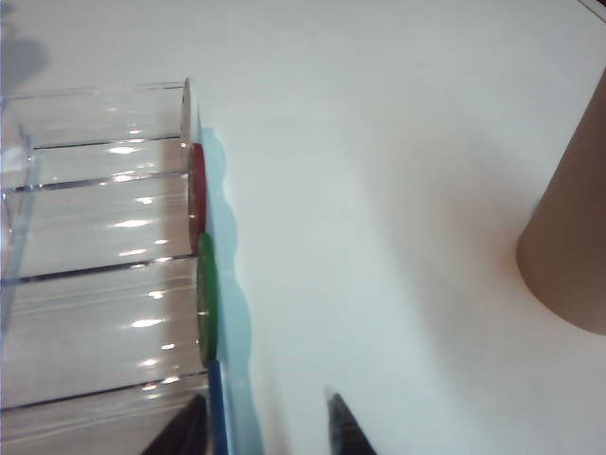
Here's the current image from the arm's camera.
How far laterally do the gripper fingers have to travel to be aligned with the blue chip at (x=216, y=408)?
Left by 0.011 m
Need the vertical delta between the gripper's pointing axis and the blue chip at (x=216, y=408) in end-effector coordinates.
Down by 0.003 m
